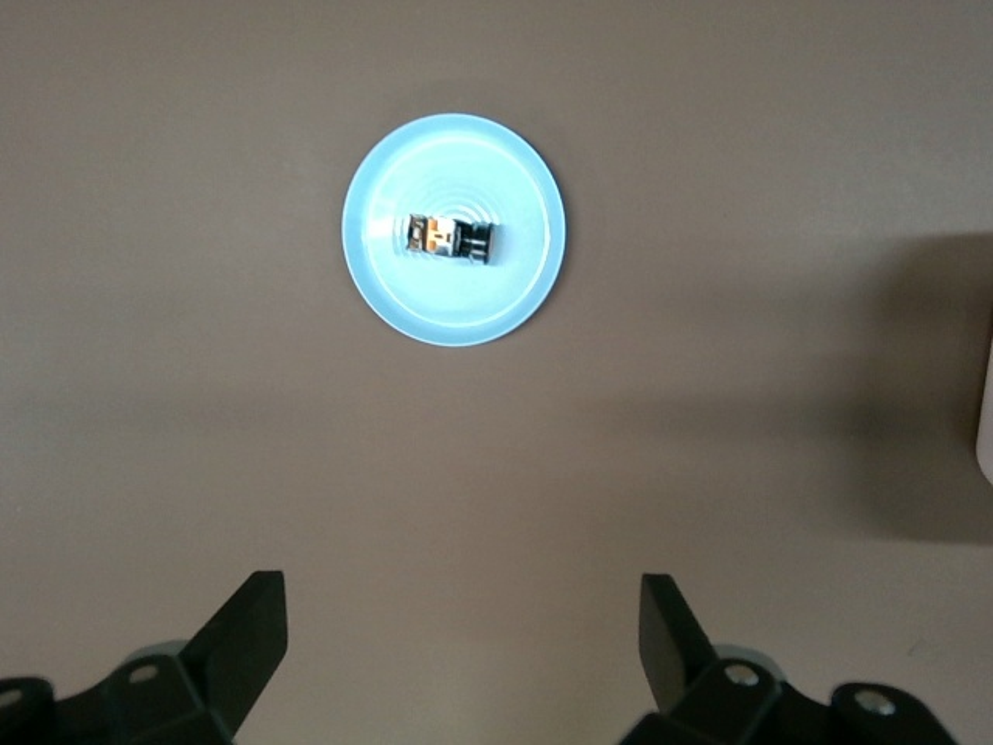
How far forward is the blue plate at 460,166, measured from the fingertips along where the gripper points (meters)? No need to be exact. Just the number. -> 0.34
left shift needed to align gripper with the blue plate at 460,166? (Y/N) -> Y.
